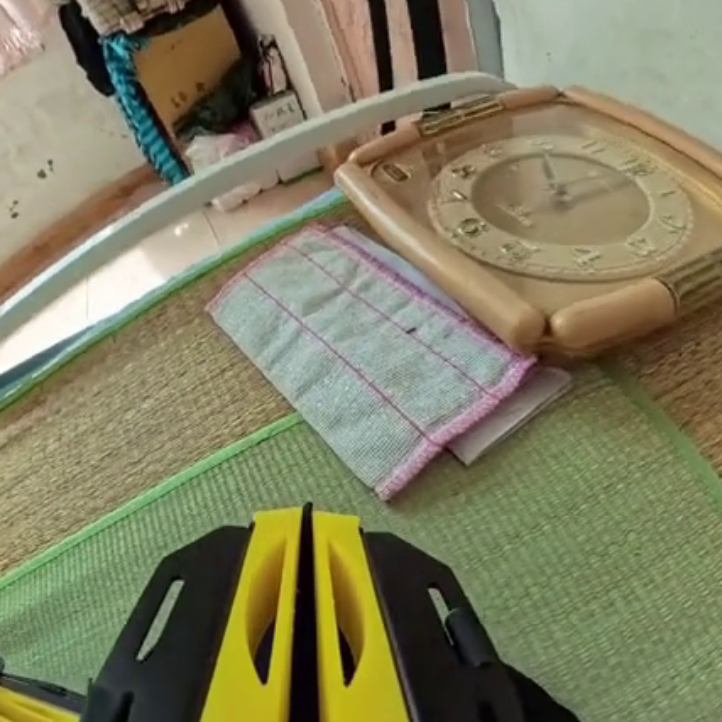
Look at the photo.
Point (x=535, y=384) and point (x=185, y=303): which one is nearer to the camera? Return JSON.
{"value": "point (x=535, y=384)"}
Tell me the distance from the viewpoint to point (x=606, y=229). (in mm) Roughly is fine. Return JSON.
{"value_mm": 540}
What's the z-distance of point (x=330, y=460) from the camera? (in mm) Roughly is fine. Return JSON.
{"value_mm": 454}
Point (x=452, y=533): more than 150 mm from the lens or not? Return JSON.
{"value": true}
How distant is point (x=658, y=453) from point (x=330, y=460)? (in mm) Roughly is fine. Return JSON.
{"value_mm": 307}
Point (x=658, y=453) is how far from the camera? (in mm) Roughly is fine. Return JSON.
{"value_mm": 381}
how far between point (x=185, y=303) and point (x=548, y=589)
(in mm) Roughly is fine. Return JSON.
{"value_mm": 604}
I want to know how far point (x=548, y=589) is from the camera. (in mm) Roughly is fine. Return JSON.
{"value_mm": 329}
